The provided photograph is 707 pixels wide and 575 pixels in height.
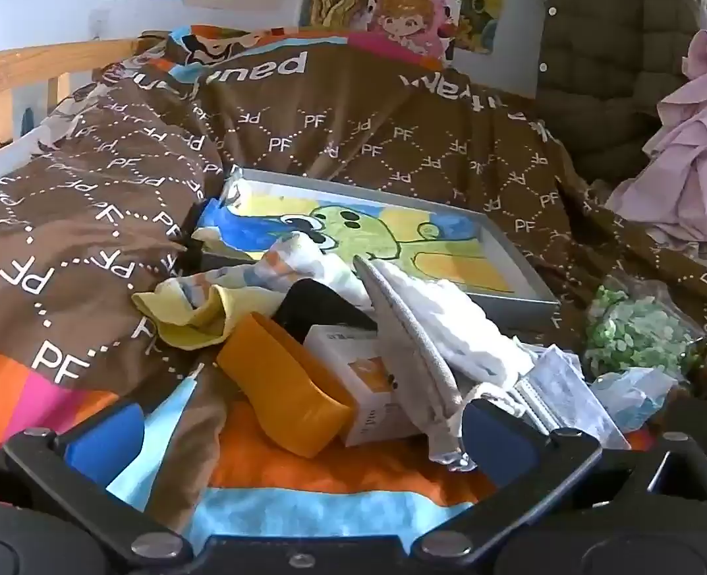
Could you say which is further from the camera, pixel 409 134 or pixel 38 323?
pixel 409 134

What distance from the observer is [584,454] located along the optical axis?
0.084m

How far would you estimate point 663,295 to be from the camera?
18.24 inches

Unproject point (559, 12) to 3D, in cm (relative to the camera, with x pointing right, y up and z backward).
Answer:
(47.7, 60.8, -91.1)

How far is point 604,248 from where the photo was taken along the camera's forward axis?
674mm

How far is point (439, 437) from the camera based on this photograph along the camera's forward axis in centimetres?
25.9

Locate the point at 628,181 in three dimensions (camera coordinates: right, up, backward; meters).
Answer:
(0.477, 0.179, -0.739)

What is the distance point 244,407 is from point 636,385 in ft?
1.011

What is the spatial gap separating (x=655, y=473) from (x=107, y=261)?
1.175 ft

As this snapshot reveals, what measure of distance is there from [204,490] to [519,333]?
13.62 inches

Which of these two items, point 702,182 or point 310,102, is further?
point 310,102

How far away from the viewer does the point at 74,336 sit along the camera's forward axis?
274 mm

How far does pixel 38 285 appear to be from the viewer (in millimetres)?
279

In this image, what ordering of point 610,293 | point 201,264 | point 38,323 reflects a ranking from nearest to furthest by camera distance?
point 38,323
point 201,264
point 610,293

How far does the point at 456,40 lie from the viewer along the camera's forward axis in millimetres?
1188

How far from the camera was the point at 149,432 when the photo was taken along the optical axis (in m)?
0.232

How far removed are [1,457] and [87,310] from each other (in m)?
0.239
